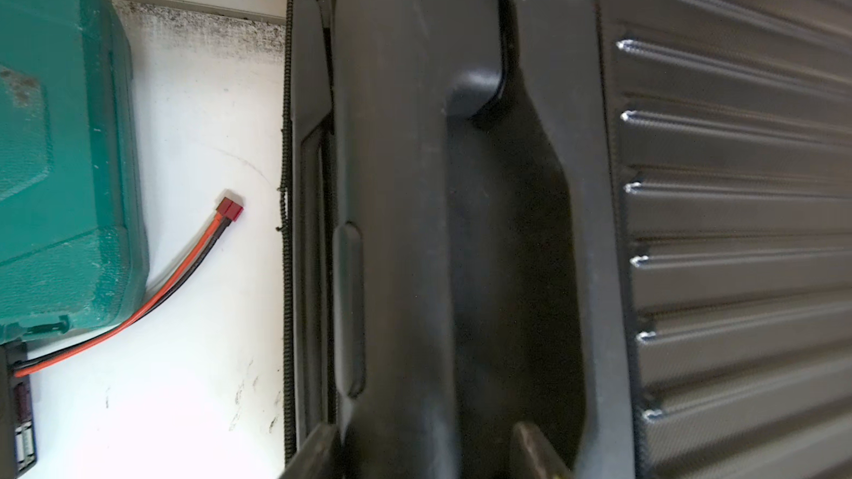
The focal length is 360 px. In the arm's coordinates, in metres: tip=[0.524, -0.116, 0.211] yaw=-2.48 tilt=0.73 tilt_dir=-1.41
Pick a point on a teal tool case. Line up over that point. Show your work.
Teal tool case: pixel (27, 228)
Where the gripper would land: (427, 440)
Offset right in the picture ≈ -0.149 m
Offset up in the picture ≈ 0.066 m
Picture right, in the arm's axes = (cos(yaw), sin(yaw)) = (cos(-2.48), sin(-2.48)) = (-0.789, -0.614)
Picture up, in the arm's axes = (-sin(yaw), cos(yaw)) = (0.614, -0.789)
Move = offset right · picture right + offset up · picture up = -0.149 · (-0.789, -0.614) + 0.066 · (0.614, -0.789) = (0.158, 0.039) m
New position = tip + move = (0.524, -0.116) + (0.158, 0.039) = (0.682, -0.077) m
Distance to move = √(0.158² + 0.039²) = 0.163 m
Lined up to begin with (within 0.02 m)? 0.163 ≥ 0.02, so no
